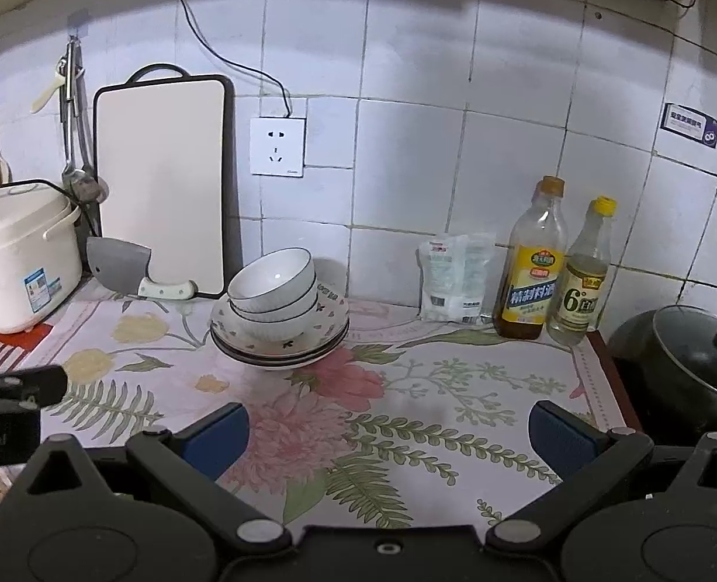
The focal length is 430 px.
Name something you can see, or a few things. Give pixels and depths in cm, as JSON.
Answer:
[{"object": "dark pot", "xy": [700, 365], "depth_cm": 46.4}, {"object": "salt bag", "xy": [454, 277], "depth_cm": 66.8}]

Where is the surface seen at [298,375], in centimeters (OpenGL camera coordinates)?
(-8.2, -11.4, -58.2)

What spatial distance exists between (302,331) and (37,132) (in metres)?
0.71

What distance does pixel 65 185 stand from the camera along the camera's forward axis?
63.8cm

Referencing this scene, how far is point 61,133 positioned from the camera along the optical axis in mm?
676

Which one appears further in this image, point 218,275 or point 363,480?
point 218,275

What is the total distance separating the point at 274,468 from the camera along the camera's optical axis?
44.7cm

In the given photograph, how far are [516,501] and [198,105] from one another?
69.5cm

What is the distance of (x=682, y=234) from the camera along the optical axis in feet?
1.96

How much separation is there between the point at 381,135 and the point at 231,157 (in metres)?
0.24

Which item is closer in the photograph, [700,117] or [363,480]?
[363,480]

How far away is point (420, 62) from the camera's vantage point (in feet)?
1.81

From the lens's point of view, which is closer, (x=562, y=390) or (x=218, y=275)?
(x=562, y=390)

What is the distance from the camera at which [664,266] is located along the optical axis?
2.076 feet

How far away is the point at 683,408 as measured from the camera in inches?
18.46

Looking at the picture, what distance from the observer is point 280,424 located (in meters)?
0.50

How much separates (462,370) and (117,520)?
1.932 ft

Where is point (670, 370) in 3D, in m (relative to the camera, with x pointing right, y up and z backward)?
(0.431, -0.108, -0.487)
